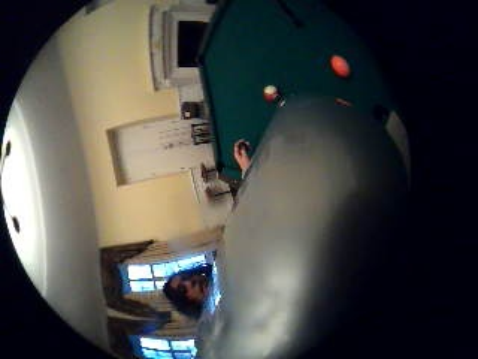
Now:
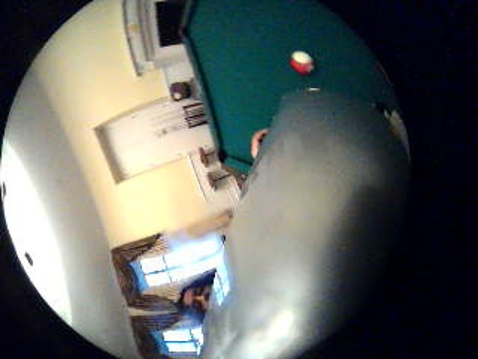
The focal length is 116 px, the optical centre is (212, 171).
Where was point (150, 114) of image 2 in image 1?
[160, 127]
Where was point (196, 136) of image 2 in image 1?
[200, 153]
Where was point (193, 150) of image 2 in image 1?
[195, 165]
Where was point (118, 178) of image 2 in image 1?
[120, 181]
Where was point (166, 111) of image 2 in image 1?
[175, 127]
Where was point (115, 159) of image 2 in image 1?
[121, 162]
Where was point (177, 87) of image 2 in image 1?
[187, 106]
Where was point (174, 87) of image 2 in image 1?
[185, 105]
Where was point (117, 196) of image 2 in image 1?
[116, 198]
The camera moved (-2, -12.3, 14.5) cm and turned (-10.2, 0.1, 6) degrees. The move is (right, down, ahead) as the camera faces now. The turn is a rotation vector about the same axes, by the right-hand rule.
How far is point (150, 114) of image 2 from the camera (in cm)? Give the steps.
Same point in image 1: (160, 127)
Lens distortion: too large to triangulate
Estimated depth ≈ 250.0 cm
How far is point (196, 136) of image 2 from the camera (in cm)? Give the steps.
Same point in image 1: (200, 153)
Lens distortion: small
With the camera's turn undone = (200, 153) rotated by (10.2, -0.1, -6) degrees = (196, 133)
Disparity in y = 133 - 136 = -3 px, too small to triangulate
Estimated depth ≈ 291.3 cm
